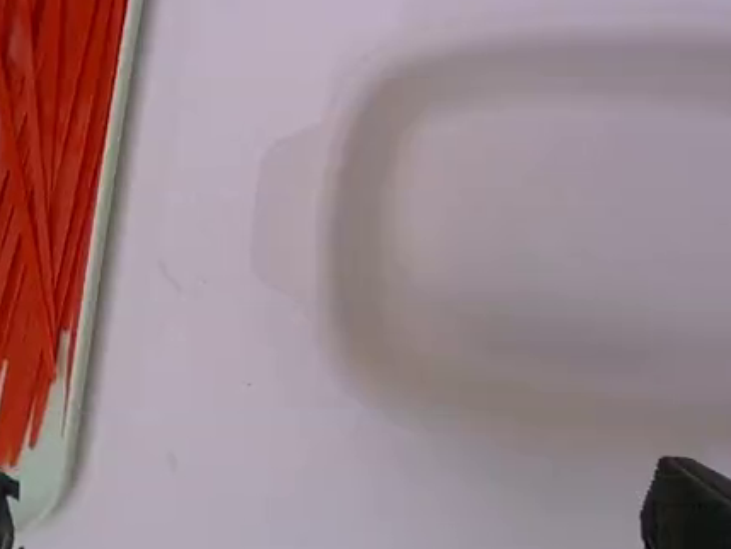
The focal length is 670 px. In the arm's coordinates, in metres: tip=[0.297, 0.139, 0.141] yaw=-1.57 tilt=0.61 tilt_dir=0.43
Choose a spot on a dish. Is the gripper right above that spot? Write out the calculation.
Dish: at (597, 234)
Spot straight below the gripper: (459, 387)
Error right in the picture ≈ 0.053 m
Error up in the picture ≈ 0.058 m
Picture right, in the arm's axes = (cos(yaw), sin(yaw)) = (cos(-1.57), sin(-1.57)) = (0.001, -1.000)
Picture up, in the arm's axes = (-sin(yaw), cos(yaw)) = (1.000, 0.001)
Move = error right × picture right + error up × picture up = 0.053 × (0.001, -1.000) + 0.058 × (1.000, 0.001) = (0.058, -0.053) m
New position = tip + move = (0.297, 0.139) + (0.058, -0.053) = (0.355, 0.086) m
Distance to move = √(0.058² + (-0.053)²) = 0.079 m
Lined up (within 0.02 m)? 0.079 ≥ 0.02, so no
